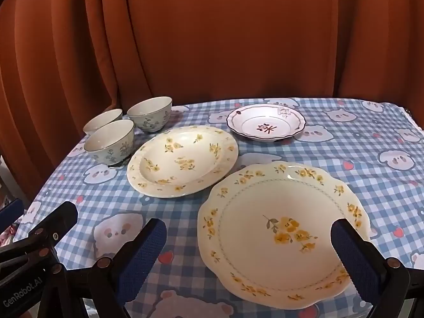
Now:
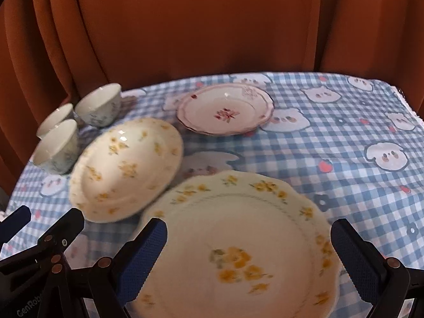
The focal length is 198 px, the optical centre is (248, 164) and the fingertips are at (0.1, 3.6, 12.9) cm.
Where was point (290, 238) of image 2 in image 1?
[327, 209]
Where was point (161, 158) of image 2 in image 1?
[218, 154]
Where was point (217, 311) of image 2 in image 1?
[275, 265]
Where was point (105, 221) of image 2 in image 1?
[172, 195]
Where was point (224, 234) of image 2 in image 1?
[277, 208]
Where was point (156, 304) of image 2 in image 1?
[221, 259]
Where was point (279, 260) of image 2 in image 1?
[321, 226]
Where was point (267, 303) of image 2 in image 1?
[315, 258]
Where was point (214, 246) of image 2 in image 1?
[269, 217]
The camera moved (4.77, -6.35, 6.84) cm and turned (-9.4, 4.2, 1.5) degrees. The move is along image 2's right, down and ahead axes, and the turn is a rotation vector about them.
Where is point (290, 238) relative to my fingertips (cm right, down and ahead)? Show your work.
Same point in image 1: (327, 209)
Lens distortion: small
Corrected for the turn = (327, 209) rotated by (9.4, -4.2, -1.5) degrees = (310, 173)
Shift in y = 173 - 238 = -65 px
Pixels from centre = 173 - 164 = 9 px
Depth = (focal length * move down - pixels from centre * move ahead) / shift = (198 * (-6.35) - 9 * 6.84) / (-65) = (-1257.3 - 61.56) / (-65) = -1318.86 / (-65) = 20.3 cm
Right of the camera ~ 4.5 cm
Down from the camera ~ 8.1 cm
From the fingertips = (right, down, depth) - fingertips = (4.5, 8.1, 20.3) - (0.1, 3.6, 12.9) = (4.4, 4.5, 7.4) cm
Would closing now pinch that exact spot? no
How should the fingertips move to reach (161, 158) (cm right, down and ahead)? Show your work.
Same point in image 1: (218, 154)
Lens distortion: too large to triangulate
Estimated depth ~ 26.9 cm
Right of the camera ~ -12.7 cm
Down from the camera ~ -0.8 cm
From the fingertips = (right, down, depth) - fingertips = (-12.7, -0.8, 26.9) - (0.1, 3.6, 12.9) = (-12.8, -4.4, 14.0) cm
Would closing now pinch that exact spot? no
